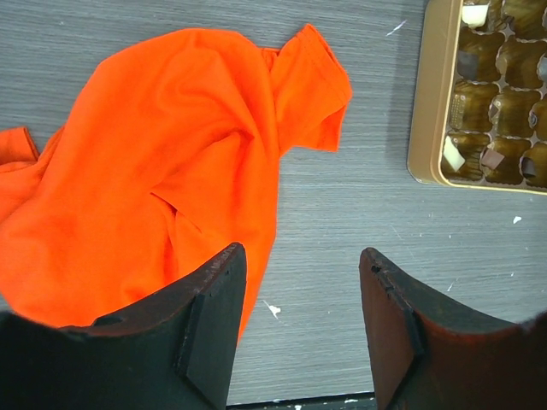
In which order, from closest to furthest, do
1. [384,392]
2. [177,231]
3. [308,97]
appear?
[384,392], [177,231], [308,97]

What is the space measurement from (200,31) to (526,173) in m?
0.323

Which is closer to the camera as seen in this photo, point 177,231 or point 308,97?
point 177,231

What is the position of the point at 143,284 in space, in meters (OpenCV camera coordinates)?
(-0.106, 0.065, 0.313)

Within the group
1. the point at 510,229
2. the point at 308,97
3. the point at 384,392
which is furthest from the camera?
the point at 510,229

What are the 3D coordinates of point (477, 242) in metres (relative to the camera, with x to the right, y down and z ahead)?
(0.220, 0.040, 0.379)

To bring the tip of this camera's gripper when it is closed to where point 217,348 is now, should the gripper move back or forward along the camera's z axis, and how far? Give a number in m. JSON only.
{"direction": "back", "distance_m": 0.046}

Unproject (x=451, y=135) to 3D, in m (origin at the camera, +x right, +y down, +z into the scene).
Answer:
(0.174, -0.068, 0.344)

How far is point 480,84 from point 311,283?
238 millimetres

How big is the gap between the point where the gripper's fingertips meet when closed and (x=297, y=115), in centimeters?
19.4

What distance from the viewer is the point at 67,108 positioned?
31.6 cm

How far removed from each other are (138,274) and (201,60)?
0.182 m

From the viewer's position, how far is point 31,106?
0.313 m

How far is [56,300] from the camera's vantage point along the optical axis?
1.030ft

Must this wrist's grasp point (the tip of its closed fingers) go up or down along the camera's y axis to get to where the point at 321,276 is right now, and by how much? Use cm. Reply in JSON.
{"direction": "down", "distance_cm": 5.2}

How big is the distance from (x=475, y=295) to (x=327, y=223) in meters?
0.192

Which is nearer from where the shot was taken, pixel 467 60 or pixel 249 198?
pixel 249 198

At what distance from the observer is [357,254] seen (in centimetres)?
36.4

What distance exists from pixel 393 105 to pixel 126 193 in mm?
254

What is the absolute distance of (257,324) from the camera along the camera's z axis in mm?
362

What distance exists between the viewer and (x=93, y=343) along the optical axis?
0.154 feet

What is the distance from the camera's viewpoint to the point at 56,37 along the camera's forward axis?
0.308 meters

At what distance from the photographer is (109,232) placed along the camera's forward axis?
323 mm

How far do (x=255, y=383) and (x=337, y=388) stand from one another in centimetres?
8.7

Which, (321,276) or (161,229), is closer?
(161,229)

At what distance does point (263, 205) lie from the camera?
30.3 centimetres

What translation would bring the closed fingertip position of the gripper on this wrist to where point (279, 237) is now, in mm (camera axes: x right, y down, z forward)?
(-5, 12, 204)
